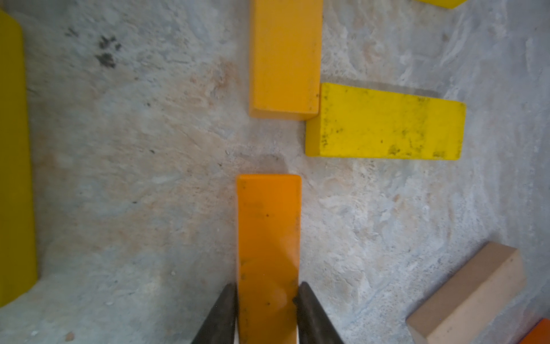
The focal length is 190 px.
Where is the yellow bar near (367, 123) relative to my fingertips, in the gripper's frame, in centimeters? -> The gripper should go 4.7 centimeters right, 6.9 centimeters up and 2.9 centimeters forward.
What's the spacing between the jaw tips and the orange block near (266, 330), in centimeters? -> It measures 1.6 centimeters.
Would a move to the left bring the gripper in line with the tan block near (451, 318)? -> no
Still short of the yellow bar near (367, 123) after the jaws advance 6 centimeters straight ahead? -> no
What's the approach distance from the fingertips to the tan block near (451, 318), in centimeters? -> It's 0.8 centimeters.
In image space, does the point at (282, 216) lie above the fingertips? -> Yes.
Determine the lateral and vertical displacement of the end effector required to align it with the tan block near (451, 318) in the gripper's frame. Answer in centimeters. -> The sideways and vertical offset from the gripper's axis to the tan block near (451, 318) is 11.6 centimeters right and 3.8 centimeters down.
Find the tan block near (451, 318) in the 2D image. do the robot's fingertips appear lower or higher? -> In the 2D image, the robot's fingertips appear higher than the tan block near (451, 318).
